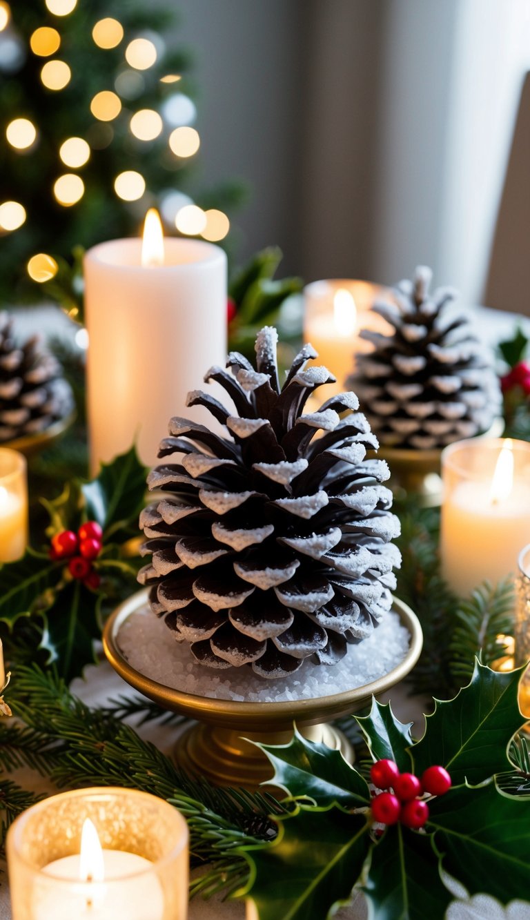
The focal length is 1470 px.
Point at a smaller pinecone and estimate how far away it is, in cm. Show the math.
Pixel: (424, 370)
Endpoints: (417, 268), (437, 448)
Size in the image = √((437 − 417)² + (448 − 268)²) = 181 px
True size ≈ 7.9 cm
Distance from the camera = focal length × true size ÷ size in the image = 1470 × 7.9 ÷ 181 = 64.2 cm
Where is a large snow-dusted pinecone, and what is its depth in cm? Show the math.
Pixel: (272, 522)
Endpoints: (269, 677), (275, 329)
Size in the image = √((275 − 269)² + (677 − 329)²) = 348 px
True size ≈ 10.8 cm
Distance from the camera = focal length × true size ÷ size in the image = 1470 × 10.8 ÷ 348 = 45.6 cm
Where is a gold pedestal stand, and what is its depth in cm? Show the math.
Pixel: (250, 720)
Endpoints: (131, 684), (407, 673)
Size in the image = √((407 − 131)² + (684 − 673)²) = 276 px
True size ≈ 8.7 cm
Distance from the camera = focal length × true size ÷ size in the image = 1470 × 8.7 ÷ 276 = 46.3 cm
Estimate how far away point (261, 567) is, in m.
0.45
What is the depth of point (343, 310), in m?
0.75
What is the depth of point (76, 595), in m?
0.53
